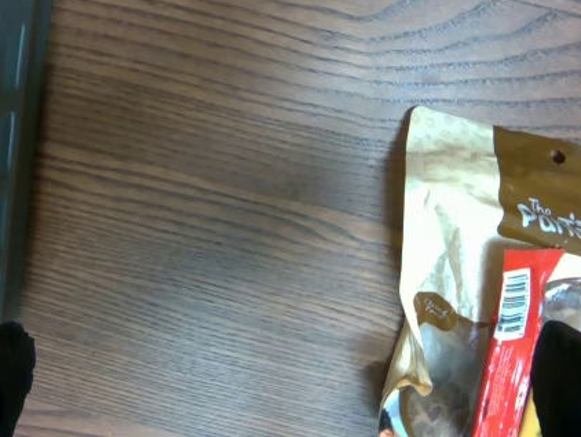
> Which way should the gripper move sideways to line up with the white barcode near (516, 279), left or right?
right
> Assuming the tan snack pouch near (511, 189) does not move, does the gripper need to slide leftward to line up with it?
no
> Down or up: in the picture, where is the white barcode near (516, 279) compared with the tan snack pouch near (511, 189)?
down
